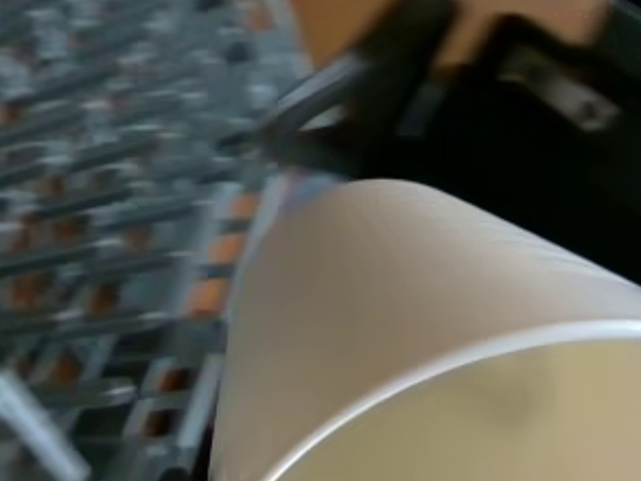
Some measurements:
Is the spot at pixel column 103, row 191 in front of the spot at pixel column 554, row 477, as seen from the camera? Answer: no
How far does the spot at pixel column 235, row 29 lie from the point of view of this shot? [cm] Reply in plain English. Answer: Roughly 65.0 cm.
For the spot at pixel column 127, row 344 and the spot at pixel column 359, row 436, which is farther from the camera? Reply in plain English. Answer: The spot at pixel column 127, row 344 is the more distant one.
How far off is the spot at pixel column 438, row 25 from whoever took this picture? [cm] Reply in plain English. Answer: The depth is 20.1 cm.
